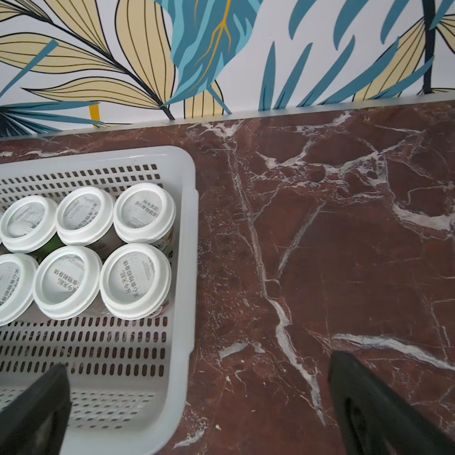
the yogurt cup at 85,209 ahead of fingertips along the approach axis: 9 in
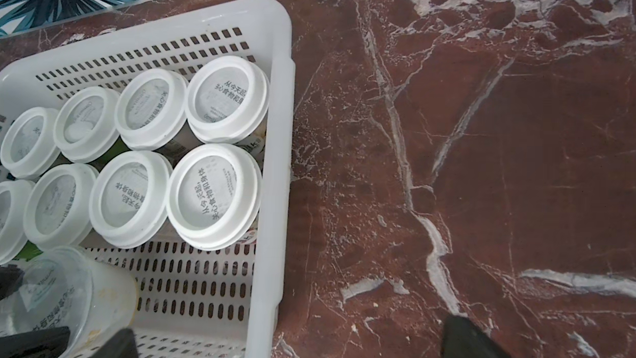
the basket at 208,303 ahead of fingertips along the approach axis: 6 in
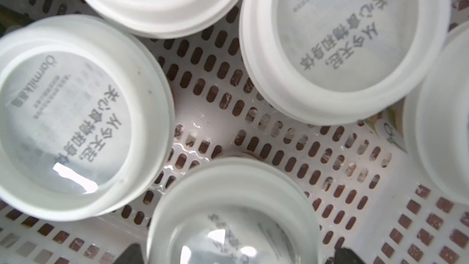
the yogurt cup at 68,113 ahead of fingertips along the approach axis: 1 in
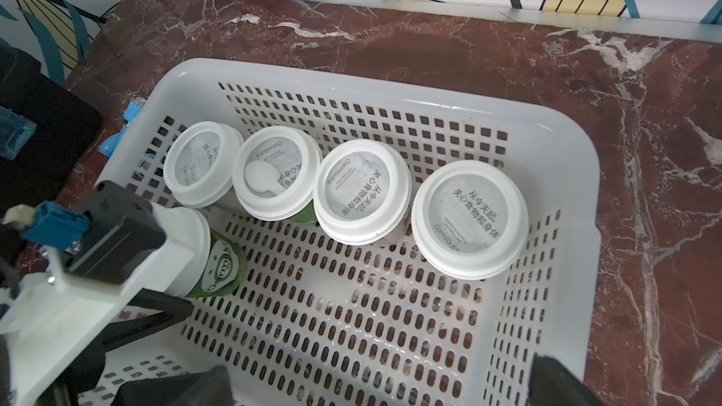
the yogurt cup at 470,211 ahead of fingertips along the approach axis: 5 in
